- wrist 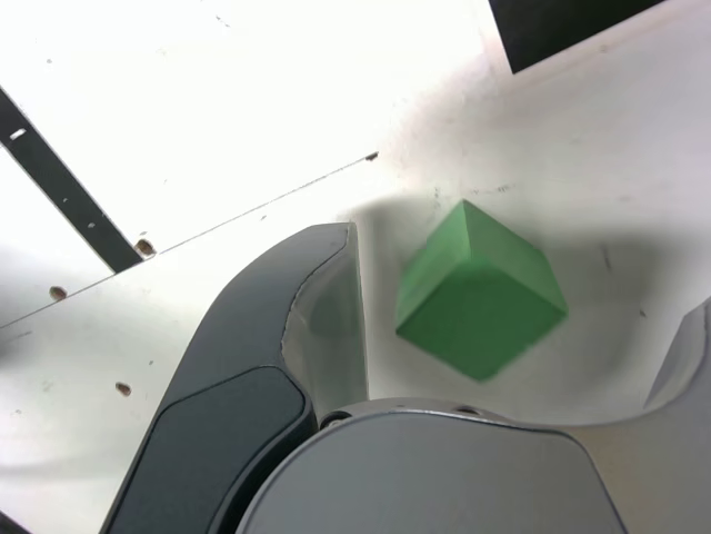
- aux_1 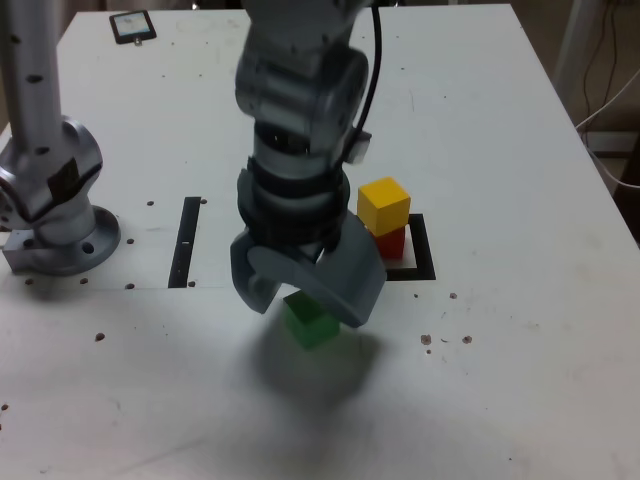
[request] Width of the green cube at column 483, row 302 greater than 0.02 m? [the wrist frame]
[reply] yes
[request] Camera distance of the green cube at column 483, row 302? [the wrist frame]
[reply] About 0.135 m.
